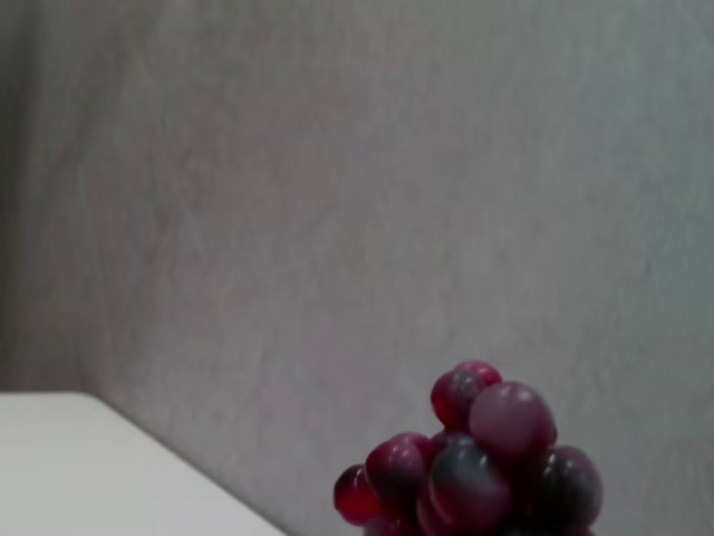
(1) The point at 60,236 — depth?
Solution: Depth: 100.8 cm.
(2) Does the camera see the point at 94,426 from a shorter distance than the point at 602,302? (yes/no)
Solution: No.
(3) the point at 485,212 vs the point at 245,82, which is further away
Solution: The point at 245,82, by depth.
(4) I wonder if the point at 160,107 is further away from the camera than the point at 348,265. (yes/no)
Solution: Yes.
(5) What distance is there between the point at 94,426 and the point at 60,236?
Solution: That's roughly 32.7 cm.
(6) Could you tell me how far apart the point at 348,265 and the point at 602,302 really are?
Solution: roughly 27.0 cm
(7) How far do you reckon the point at 485,212 is from the point at 160,107?
Solution: ~49.8 cm
